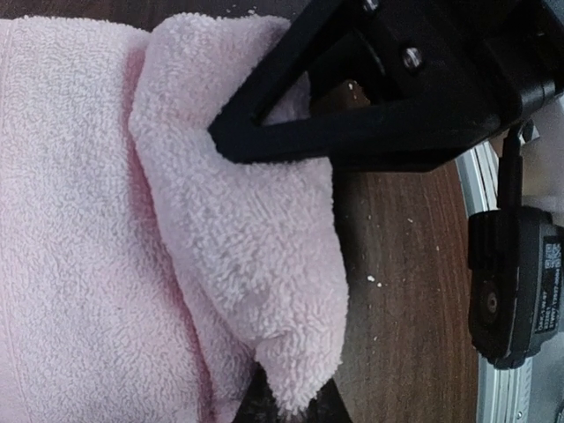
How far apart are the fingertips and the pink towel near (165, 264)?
2.3 inches
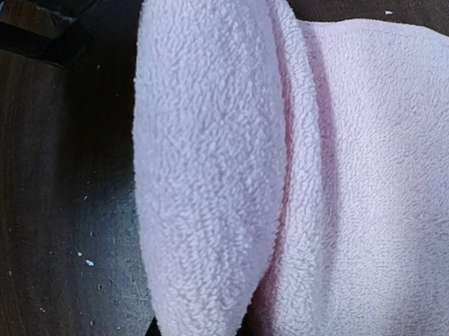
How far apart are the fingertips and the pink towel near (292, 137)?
2.7 inches
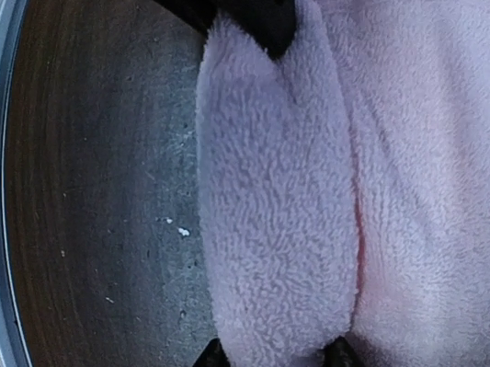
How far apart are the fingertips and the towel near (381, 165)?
2.7 inches
